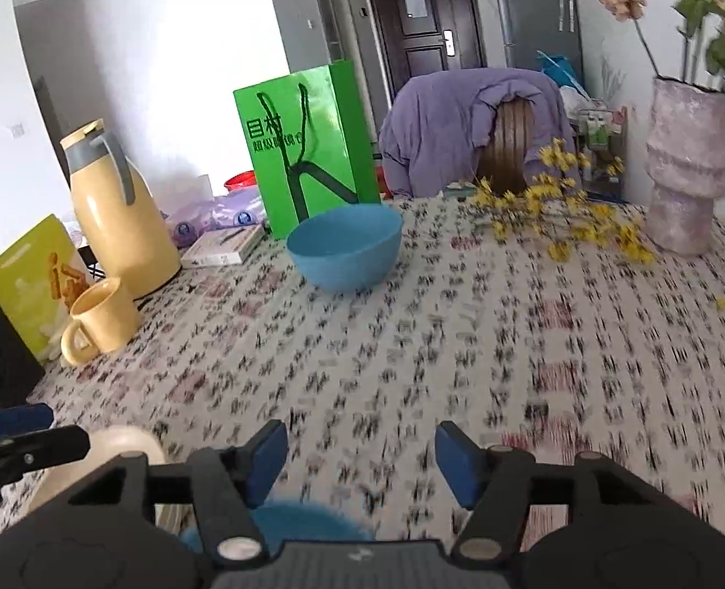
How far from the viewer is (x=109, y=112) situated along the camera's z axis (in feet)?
10.297

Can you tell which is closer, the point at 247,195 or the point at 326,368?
the point at 326,368

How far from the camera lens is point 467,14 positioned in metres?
3.798

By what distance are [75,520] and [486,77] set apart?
1303mm

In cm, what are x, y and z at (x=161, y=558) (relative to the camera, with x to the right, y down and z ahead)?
(-3.0, 3.8, 4.6)

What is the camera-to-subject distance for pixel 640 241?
509 millimetres

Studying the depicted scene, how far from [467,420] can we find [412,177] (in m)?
1.032

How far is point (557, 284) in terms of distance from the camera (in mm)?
464

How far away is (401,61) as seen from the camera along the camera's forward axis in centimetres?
437.6

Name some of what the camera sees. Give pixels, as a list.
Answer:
- blue dish (306, 524)
- cream plate (127, 444)

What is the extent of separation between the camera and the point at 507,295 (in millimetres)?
466

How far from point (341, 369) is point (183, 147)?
11.340 feet

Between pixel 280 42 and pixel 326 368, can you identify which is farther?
pixel 280 42

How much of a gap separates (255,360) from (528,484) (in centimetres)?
41.6

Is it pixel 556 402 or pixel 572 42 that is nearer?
pixel 556 402

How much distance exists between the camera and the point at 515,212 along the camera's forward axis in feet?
1.902

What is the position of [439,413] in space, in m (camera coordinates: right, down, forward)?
(0.069, 0.104, 0.346)

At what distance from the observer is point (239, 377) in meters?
0.437
